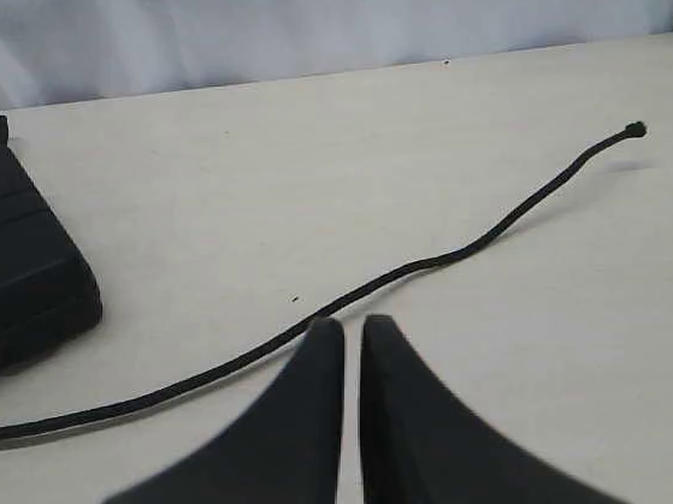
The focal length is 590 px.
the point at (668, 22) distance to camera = 69.0 cm.
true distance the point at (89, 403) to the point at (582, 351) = 28.2 cm.
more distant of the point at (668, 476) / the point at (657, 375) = The point at (657, 375).
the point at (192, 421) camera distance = 33.1 cm.
